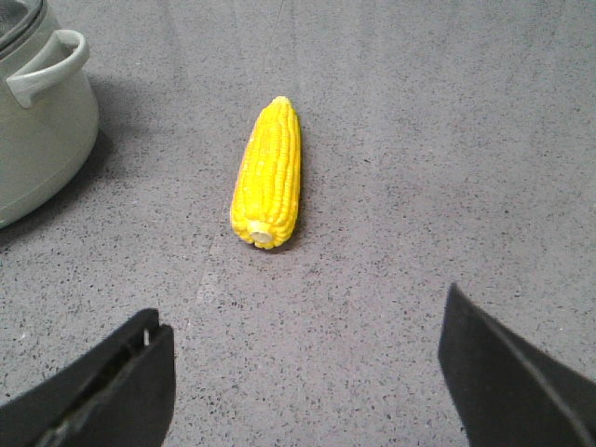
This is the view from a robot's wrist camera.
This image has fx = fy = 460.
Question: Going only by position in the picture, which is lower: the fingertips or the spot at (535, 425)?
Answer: the spot at (535, 425)

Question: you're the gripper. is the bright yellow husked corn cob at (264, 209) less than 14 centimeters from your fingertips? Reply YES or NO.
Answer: NO

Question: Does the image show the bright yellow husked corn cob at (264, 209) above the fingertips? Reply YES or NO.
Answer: YES

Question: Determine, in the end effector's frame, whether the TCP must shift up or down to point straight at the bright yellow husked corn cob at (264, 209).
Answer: down

